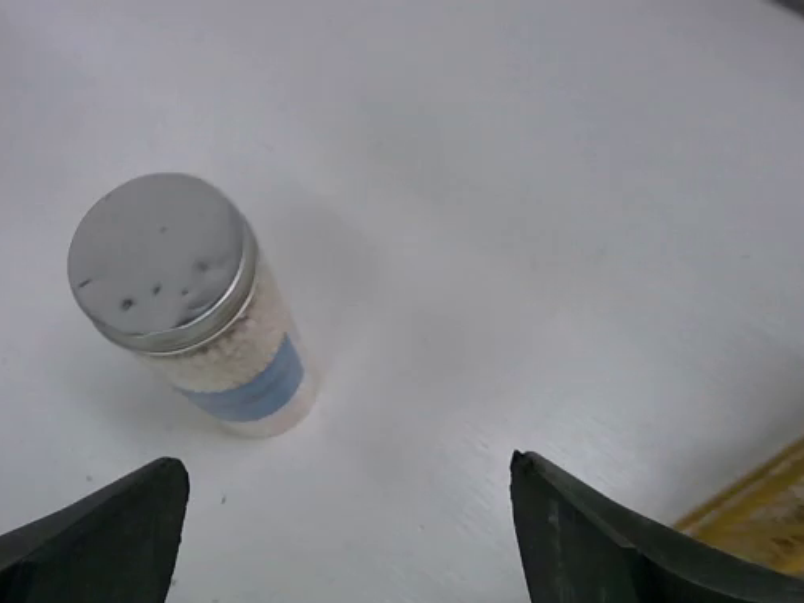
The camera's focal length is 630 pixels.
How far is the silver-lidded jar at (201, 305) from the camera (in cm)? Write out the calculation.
Actual size ~ 5.3 cm
Edge pixels: (156, 367), (254, 236)
Apparent size = sqrt((254 - 156)**2 + (367 - 236)**2) = 164 px
Distance from the camera = focal length * actual size / apparent size = 630 * 5.3 / 164 = 20.4 cm
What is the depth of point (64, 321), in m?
0.35
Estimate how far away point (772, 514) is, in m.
0.27
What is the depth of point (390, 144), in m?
0.37
